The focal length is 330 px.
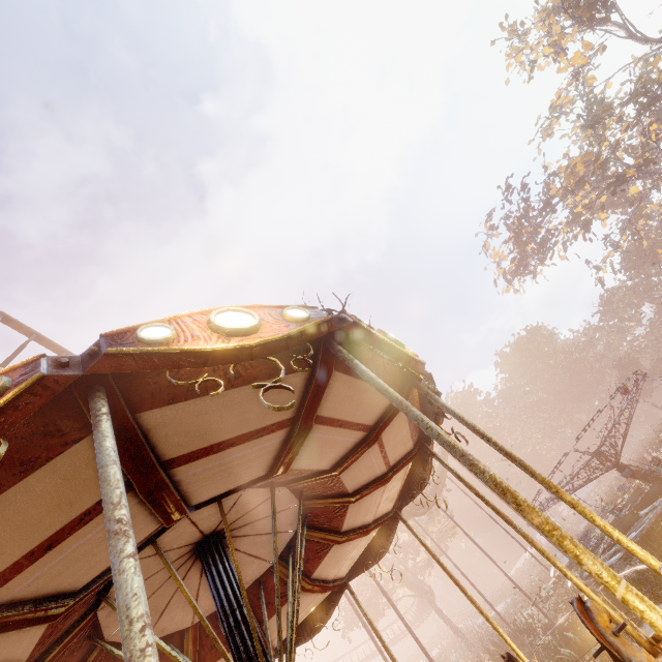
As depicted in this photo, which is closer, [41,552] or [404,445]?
[41,552]

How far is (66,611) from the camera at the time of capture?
9.50 feet

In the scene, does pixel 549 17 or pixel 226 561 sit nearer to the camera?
pixel 226 561

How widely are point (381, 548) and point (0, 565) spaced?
648 cm

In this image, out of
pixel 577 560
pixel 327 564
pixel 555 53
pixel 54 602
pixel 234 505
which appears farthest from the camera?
pixel 555 53

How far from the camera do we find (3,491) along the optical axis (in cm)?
210

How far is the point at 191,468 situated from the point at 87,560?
42.1 inches

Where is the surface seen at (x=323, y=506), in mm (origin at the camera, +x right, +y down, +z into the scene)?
(-124, 2793, 5273)

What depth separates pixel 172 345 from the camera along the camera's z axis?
7.34ft

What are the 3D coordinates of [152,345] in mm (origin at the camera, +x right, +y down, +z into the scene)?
(-1186, 100, 2199)

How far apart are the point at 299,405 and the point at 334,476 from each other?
1.76 meters

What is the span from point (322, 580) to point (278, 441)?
442 centimetres

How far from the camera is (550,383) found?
241 feet

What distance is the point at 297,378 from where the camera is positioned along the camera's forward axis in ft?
10.5

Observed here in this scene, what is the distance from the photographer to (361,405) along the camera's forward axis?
13.5ft

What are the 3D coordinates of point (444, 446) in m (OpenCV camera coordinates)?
(0.78, 0.80, 2.29)

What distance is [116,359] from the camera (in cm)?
209

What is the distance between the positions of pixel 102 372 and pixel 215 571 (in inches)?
147

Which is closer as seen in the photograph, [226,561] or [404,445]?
[226,561]

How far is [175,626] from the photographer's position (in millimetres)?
4789

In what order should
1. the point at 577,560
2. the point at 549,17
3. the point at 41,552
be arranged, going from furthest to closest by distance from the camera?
the point at 549,17 → the point at 41,552 → the point at 577,560

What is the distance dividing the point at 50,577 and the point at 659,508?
1852cm

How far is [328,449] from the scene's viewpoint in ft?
13.5
